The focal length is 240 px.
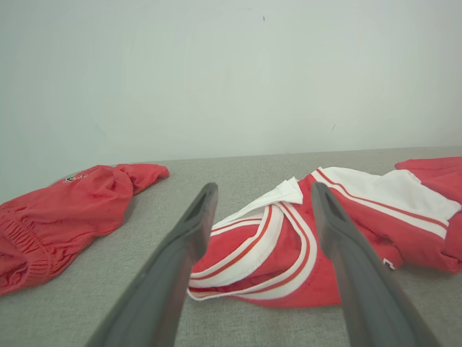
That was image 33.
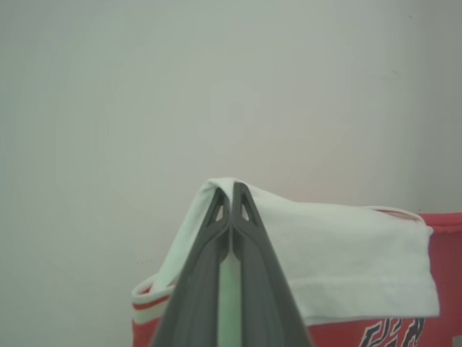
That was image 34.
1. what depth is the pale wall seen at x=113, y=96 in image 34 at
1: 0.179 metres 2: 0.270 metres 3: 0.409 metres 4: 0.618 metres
2
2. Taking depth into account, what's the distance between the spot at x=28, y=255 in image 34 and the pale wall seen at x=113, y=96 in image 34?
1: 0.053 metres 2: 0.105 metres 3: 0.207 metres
3
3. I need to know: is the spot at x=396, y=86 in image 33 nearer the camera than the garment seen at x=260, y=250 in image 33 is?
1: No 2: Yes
1
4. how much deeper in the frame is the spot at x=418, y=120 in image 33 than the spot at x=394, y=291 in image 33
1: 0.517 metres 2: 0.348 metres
1
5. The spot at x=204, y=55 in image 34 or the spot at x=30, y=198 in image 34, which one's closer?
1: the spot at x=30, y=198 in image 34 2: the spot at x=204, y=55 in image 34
1
